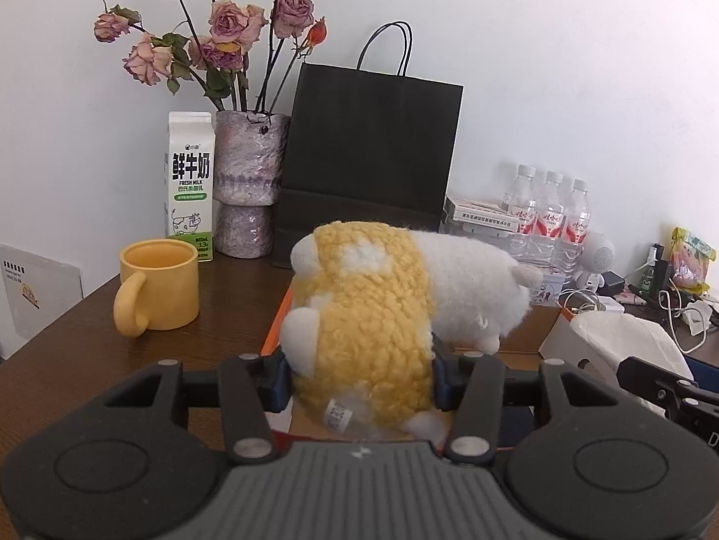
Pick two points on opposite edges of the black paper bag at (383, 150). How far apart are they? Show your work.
Real size: about 24.8 cm
Endpoints: (289, 134), (450, 162)
Size in pixels = sqrt((450 - 289)^2 + (162 - 134)^2) = 163 px
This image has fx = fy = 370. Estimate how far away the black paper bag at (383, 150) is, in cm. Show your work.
Distance from the camera = focal length * real size / size in pixels = 370 * 24.8 / 163 = 56.3 cm
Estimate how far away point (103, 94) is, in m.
0.618
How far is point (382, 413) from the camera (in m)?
0.108
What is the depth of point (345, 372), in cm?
10.8
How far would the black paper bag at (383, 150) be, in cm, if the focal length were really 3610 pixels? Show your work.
Distance from the camera = focal length * real size / size in pixels = 3610 * 24.8 / 163 = 549.3 cm
